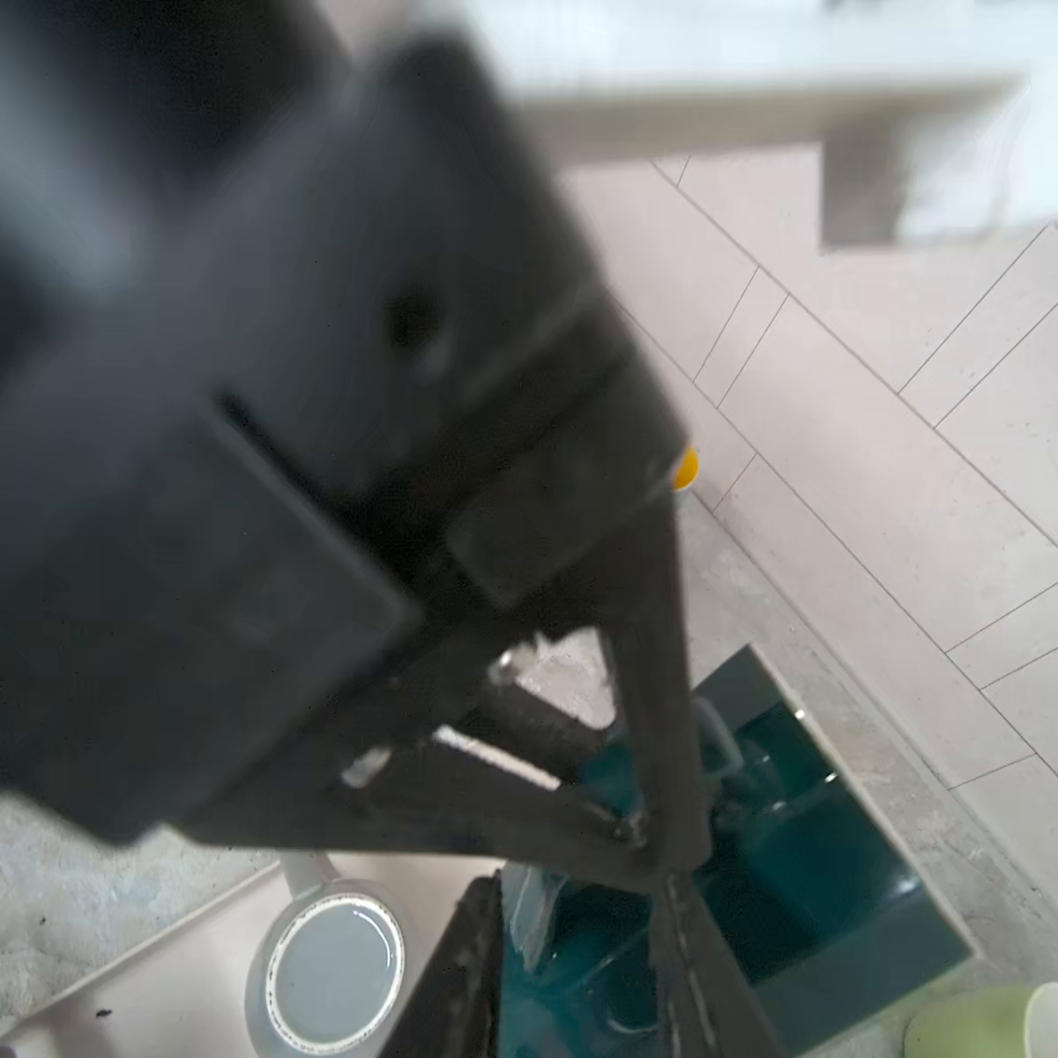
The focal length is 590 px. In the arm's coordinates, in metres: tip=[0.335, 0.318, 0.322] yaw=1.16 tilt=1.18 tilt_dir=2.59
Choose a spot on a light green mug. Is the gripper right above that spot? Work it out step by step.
Light green mug: pixel (1027, 1019)
Going straight down, the gripper lands at: (392, 1043)
Error right in the picture ≈ 0.360 m
Error up in the picture ≈ 0.008 m
Picture right, in the arm's axes = (cos(yaw), sin(yaw)) = (cos(1.16), sin(1.16)) = (0.399, 0.917)
Picture up, in the arm's axes = (-sin(yaw), cos(yaw)) = (-0.917, 0.399)
Move = error right × picture right + error up × picture up = 0.360 × (0.399, 0.917) + 0.008 × (-0.917, 0.399) = (0.136, 0.333) m
Goal = tip + move = (0.335, 0.318) + (0.136, 0.333) = (0.471, 0.651) m
Distance to move = √(0.136² + 0.333²) = 0.360 m
Lined up (within 0.02 m)? 0.360 ≥ 0.02, so no
